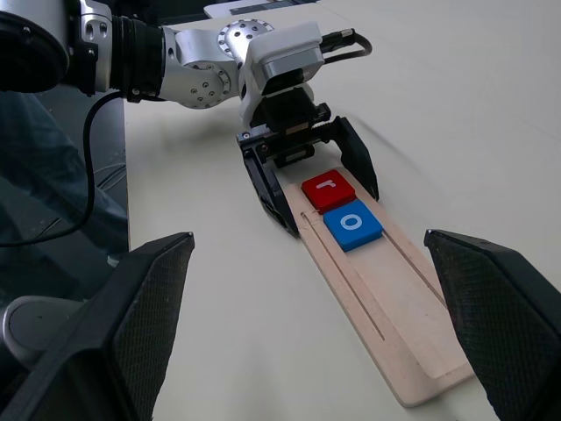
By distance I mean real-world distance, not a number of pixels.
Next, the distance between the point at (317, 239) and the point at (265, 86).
111 mm
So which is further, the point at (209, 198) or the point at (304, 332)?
the point at (209, 198)
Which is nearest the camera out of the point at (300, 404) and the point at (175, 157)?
the point at (300, 404)
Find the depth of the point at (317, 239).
244 mm
